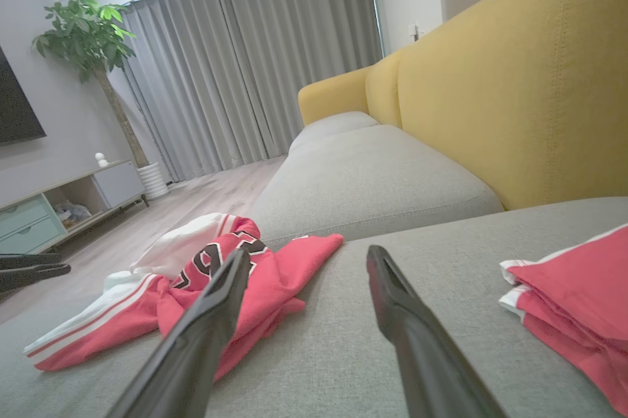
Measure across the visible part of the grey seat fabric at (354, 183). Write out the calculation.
Physical size ≈ 48.8 cm
Opposite edges: (255, 203), (459, 164)
Apparent size = √((459 - 255)² + (203 - 164)²) = 208 px
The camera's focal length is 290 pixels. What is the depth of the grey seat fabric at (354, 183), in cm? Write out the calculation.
Depth = focal length × physical size / apparent size = 290 × 48.8 / 208 = 68.0 cm
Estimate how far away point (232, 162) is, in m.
3.737
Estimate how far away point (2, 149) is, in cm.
199.8
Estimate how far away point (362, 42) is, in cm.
307.0
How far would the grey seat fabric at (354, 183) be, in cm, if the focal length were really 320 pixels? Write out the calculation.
Depth = focal length × physical size / apparent size = 320 × 48.8 / 208 = 75.1 cm
